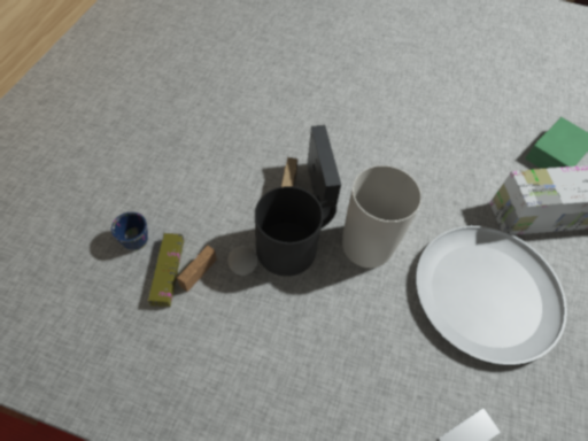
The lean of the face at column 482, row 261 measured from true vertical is 90 degrees.
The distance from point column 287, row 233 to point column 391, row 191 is 173 millimeters.
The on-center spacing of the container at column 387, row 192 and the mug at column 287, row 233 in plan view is 129 millimeters.
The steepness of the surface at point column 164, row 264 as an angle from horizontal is 0 degrees.
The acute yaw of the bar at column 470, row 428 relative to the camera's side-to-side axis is 29 degrees.
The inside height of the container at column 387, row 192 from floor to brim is 137 millimeters.
